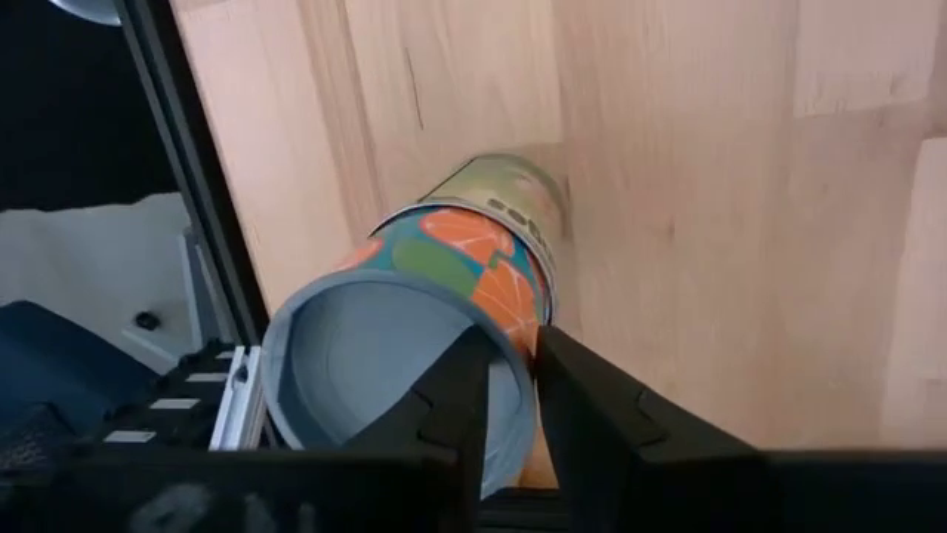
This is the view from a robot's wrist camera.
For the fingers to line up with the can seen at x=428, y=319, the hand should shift 0.020 m left.
